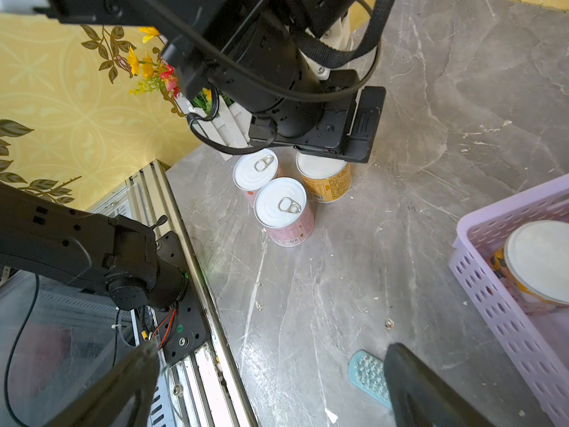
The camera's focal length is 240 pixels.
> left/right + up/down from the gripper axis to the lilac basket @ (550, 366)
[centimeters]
You'd move 20.5 cm right and 8.0 cm down.
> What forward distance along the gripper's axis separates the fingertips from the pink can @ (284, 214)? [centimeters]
22.7 cm more.
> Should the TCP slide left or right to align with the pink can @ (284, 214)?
Easy: right.
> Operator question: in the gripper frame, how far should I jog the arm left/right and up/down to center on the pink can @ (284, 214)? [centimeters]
Shift 2.3 cm right and 5.3 cm down.
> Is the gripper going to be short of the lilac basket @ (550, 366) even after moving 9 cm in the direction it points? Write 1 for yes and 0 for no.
0
